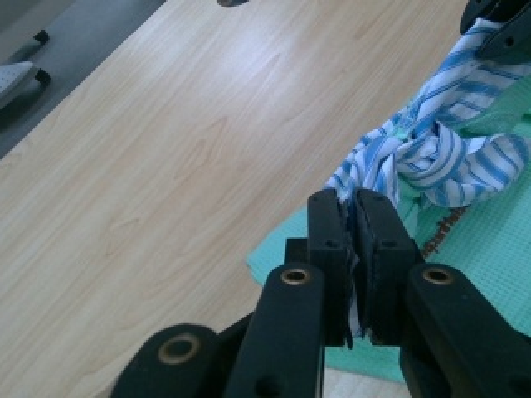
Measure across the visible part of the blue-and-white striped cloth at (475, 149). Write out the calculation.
Real size ≈ 5.3 cm
Opposite edges: (417, 95), (511, 183)
Size in pixels = √((511 − 417)² + (183 − 95)²) = 129 px
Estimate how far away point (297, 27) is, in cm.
30.5
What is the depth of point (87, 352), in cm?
21.3
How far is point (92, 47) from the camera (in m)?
1.379
